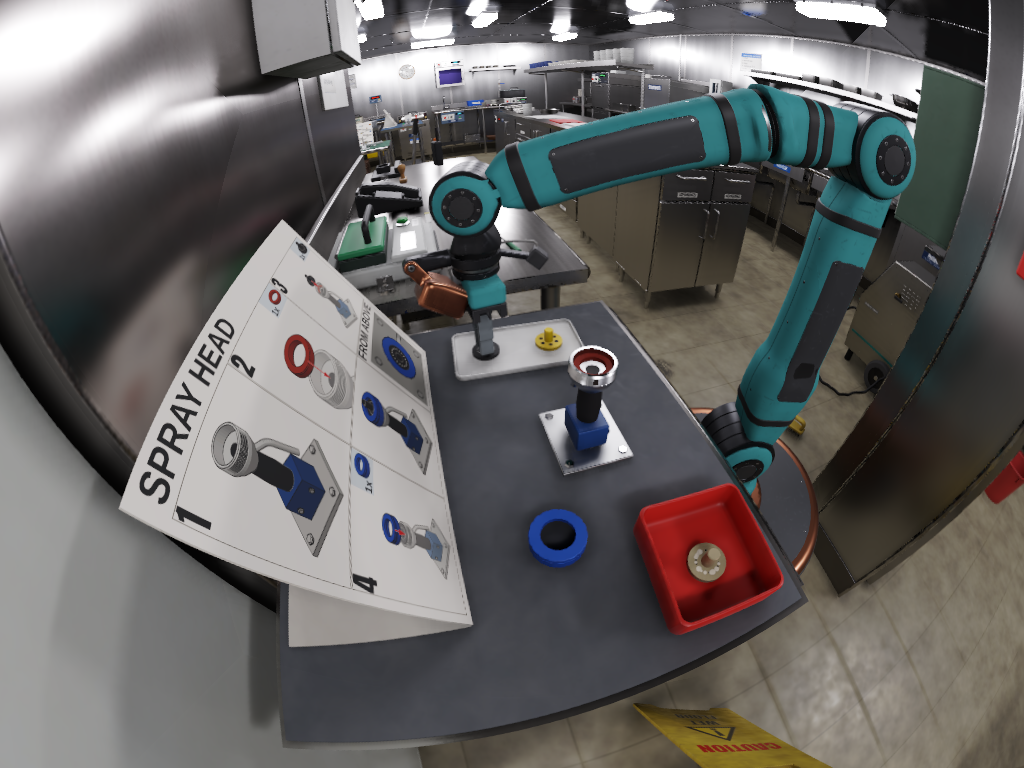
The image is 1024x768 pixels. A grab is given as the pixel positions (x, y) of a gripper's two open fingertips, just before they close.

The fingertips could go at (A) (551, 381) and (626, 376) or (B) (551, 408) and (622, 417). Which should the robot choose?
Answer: A

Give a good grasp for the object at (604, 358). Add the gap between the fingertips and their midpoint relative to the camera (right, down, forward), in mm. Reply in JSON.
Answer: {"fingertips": [[557, 379], [624, 387]], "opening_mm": 73, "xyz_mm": [85, 0, 423]}

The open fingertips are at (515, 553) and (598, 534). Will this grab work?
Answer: Yes

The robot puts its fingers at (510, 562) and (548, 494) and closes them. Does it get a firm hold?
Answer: No

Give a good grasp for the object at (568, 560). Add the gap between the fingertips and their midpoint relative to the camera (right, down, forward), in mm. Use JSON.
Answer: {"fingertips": [[518, 536], [595, 544]], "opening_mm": 79, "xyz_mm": [46, 160, 382]}

